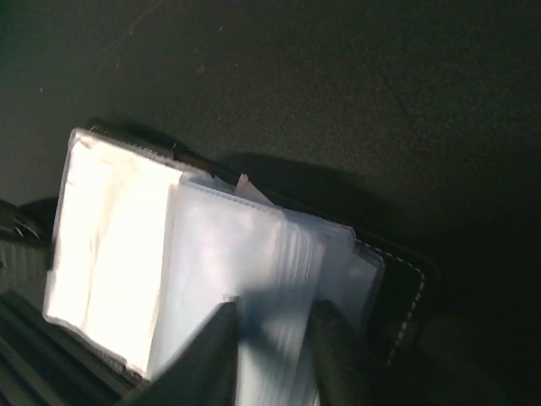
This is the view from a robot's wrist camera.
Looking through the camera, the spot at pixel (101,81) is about 16 centimeters away.
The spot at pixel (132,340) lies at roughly 14 centimeters from the camera.
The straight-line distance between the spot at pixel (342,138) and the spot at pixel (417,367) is 7 centimeters.
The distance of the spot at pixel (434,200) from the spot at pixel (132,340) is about 13 centimeters.
